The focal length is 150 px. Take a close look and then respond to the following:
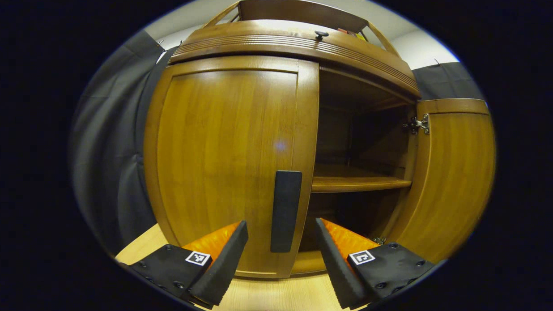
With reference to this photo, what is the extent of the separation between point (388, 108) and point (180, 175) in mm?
514

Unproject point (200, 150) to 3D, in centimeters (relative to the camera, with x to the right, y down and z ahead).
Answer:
(-11.0, -0.8, 18.6)

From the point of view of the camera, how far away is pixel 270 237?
0.210 meters

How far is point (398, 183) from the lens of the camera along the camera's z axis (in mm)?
223

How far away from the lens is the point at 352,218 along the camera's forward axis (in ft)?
1.498

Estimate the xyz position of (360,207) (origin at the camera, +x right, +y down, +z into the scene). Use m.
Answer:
(0.306, 0.217, 0.426)

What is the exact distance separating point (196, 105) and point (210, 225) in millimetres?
223

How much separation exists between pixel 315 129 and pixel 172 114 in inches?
8.78

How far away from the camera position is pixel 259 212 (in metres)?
0.204

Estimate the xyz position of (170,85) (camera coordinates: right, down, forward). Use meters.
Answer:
(-0.183, -0.137, 0.166)

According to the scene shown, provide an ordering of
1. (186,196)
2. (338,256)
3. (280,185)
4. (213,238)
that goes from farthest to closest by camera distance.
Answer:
(186,196)
(280,185)
(213,238)
(338,256)

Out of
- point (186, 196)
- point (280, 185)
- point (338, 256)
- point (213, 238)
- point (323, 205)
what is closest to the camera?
point (338, 256)

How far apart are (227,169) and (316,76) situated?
0.210m

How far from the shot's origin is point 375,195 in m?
0.359

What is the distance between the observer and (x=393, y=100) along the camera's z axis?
0.789ft

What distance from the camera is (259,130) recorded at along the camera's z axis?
0.629 ft

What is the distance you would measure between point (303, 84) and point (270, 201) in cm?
20.4

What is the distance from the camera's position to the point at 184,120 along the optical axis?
17.8 cm

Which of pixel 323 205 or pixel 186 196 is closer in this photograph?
pixel 186 196

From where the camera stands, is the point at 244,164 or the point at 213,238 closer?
the point at 213,238

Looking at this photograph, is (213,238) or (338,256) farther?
(213,238)

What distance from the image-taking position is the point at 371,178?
271 millimetres

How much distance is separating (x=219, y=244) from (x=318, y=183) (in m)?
0.178
